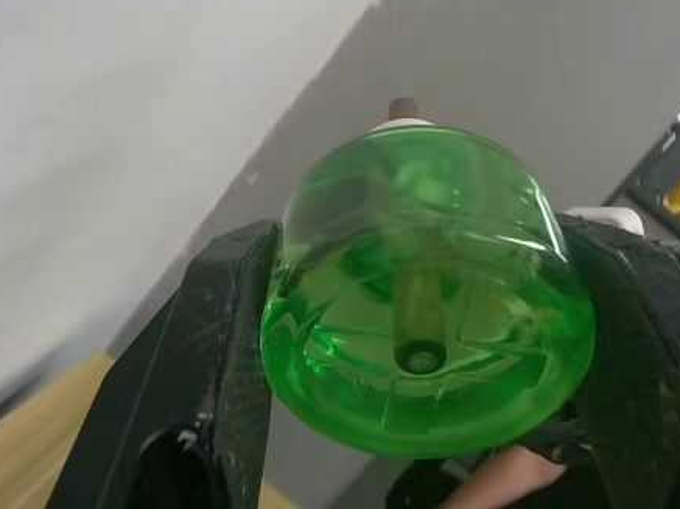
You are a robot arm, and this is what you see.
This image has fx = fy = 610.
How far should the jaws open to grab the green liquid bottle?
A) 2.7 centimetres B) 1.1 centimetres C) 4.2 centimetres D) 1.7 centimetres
C) 4.2 centimetres
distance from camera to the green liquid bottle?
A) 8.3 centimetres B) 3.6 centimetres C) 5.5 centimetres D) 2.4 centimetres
A) 8.3 centimetres
